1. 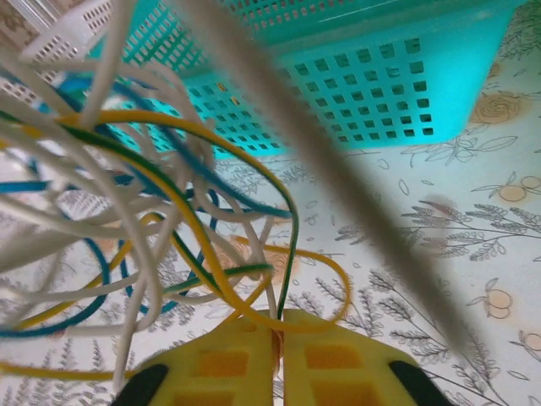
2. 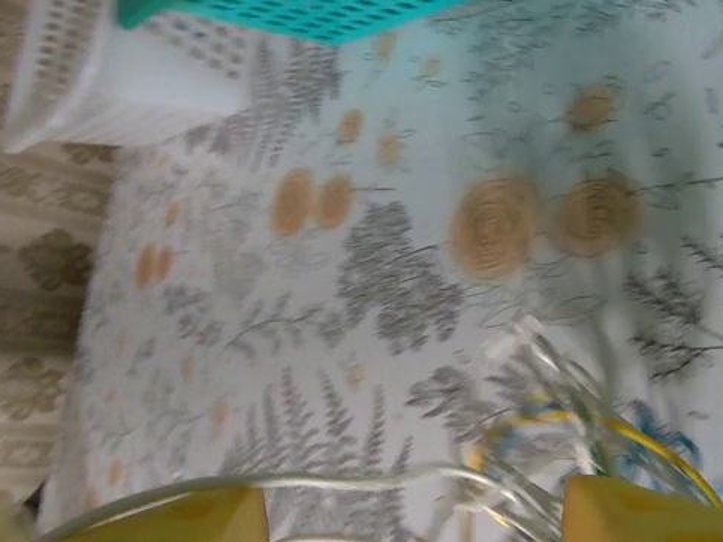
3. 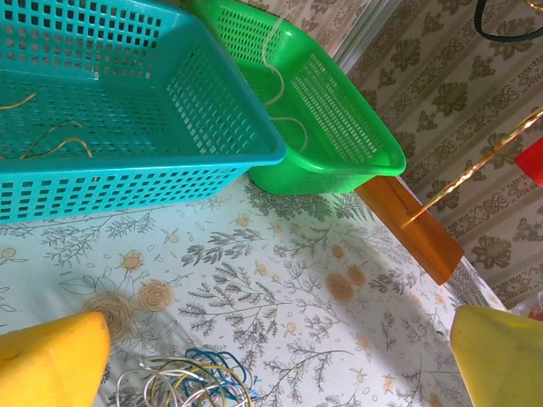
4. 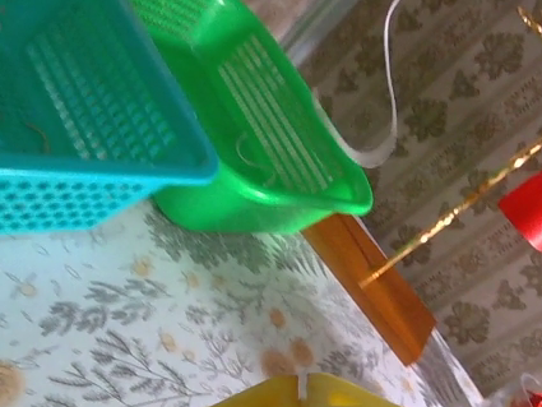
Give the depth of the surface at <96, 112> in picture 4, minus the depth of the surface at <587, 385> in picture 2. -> 22.2 centimeters.
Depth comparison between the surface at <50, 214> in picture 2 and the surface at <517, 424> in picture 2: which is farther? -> The surface at <50, 214> in picture 2.
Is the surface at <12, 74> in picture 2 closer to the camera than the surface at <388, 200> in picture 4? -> Yes.
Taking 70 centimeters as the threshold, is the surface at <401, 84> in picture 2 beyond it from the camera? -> No.
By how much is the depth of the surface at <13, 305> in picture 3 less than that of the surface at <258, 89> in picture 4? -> 41.2 centimeters.
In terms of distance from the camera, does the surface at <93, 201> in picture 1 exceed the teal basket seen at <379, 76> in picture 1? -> Yes.
